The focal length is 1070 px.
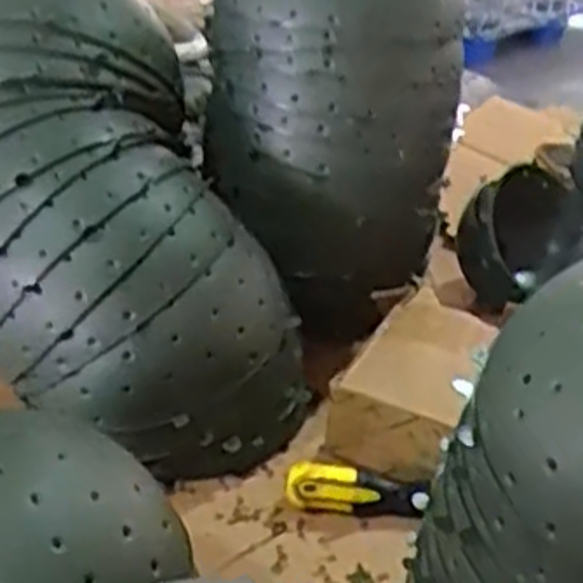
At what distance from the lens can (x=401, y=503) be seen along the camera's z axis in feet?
2.500

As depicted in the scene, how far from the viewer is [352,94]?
78.9 centimetres

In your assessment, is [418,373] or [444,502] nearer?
[444,502]

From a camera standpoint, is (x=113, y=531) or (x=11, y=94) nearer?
(x=113, y=531)

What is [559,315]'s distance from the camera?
1.556 feet

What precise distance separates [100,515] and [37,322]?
22.4cm

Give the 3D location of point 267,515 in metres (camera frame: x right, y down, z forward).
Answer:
(-0.017, 0.159, 0.760)

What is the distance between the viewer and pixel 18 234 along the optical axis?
71.5 cm

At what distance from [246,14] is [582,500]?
1.625ft

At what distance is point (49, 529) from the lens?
1.678 feet

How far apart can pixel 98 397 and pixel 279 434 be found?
14.5 centimetres

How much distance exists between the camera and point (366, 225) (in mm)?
849

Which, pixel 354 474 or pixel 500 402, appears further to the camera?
pixel 354 474

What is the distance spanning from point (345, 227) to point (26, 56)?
0.880 feet

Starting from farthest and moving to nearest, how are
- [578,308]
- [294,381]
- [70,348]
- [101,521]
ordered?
1. [294,381]
2. [70,348]
3. [101,521]
4. [578,308]

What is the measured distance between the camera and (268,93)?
0.813m

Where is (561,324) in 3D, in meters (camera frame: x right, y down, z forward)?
(0.120, 0.015, 0.469)

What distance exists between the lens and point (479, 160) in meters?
1.177

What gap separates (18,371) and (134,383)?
0.088 m

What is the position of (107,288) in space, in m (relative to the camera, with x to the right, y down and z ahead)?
(-0.122, -0.002, 0.715)

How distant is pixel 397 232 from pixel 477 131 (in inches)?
20.06

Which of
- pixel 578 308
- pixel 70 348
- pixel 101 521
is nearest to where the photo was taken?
pixel 578 308

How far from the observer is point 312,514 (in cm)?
75.7
